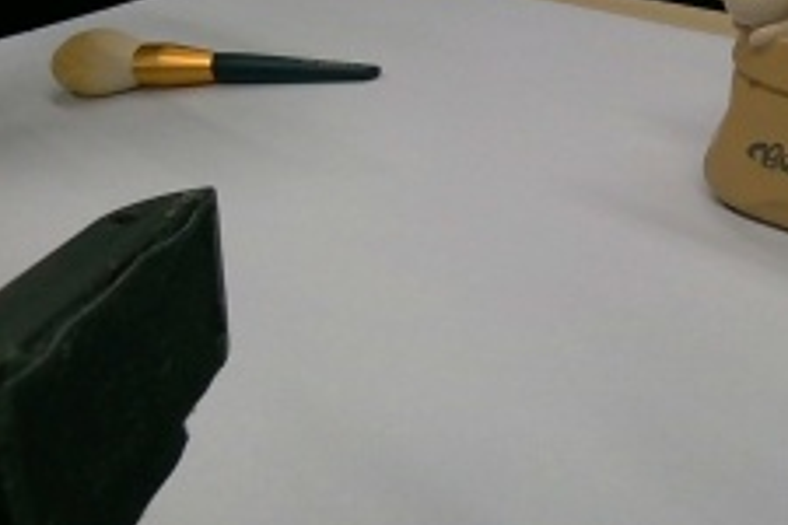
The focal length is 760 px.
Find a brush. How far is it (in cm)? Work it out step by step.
Pixel: (106, 61)
Edge pixels: (54, 63), (337, 63)
Apparent size = 337 − 54 = 283 px
Real size ≈ 16.0 cm
Distance from the camera = focal length × real size / apparent size = 760 × 16.0 / 283 = 43.0 cm
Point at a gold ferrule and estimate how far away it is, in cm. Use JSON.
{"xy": [169, 64], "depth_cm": 44.4}
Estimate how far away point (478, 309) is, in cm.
26.9
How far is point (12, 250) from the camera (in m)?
0.316
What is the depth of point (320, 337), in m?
0.262
